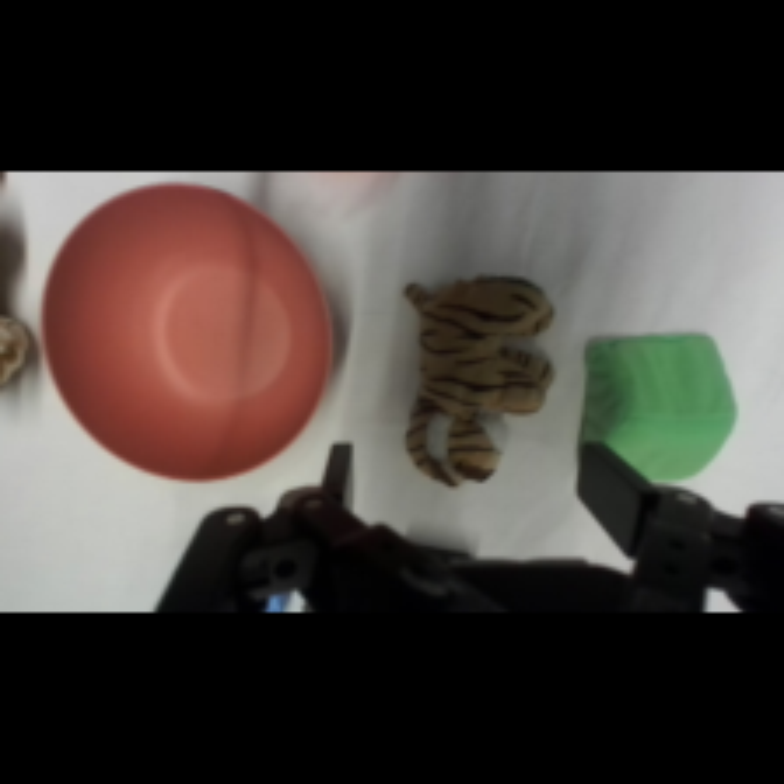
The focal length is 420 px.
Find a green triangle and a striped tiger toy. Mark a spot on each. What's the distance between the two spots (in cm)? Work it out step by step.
Green triangle: at (656, 404), depth: about 25.9 cm
Striped tiger toy: at (477, 376), depth: about 24.6 cm
Offset in the image plane: about 11.3 cm
Depth offset = 25.9 - 24.6 = 1.3 cm
Distance = sqrt(offset in the image plane^2 + depth offset^2) = sqrt(11.3^2 + 1.3^2) = 11.4 cm
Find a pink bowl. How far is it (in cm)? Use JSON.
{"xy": [187, 334], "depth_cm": 30.9}
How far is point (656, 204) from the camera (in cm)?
27.9
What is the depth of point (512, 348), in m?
0.299
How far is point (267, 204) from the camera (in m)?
0.293
